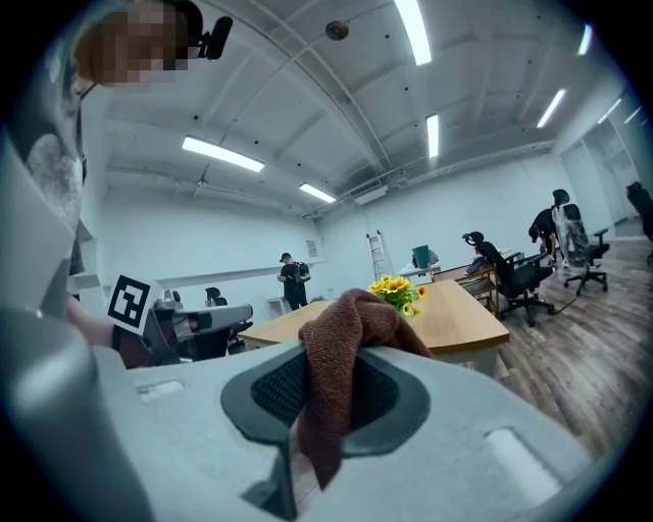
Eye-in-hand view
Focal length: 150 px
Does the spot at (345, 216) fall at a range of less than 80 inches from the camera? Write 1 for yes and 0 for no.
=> 0
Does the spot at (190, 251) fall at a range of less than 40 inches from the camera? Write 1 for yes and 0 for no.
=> 0
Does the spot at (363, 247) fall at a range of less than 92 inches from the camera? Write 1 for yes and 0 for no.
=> 0
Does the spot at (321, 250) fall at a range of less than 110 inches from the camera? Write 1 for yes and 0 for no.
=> 0
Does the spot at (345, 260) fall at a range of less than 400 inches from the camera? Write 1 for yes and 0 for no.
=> 1
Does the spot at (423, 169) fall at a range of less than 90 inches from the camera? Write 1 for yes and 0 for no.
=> 0
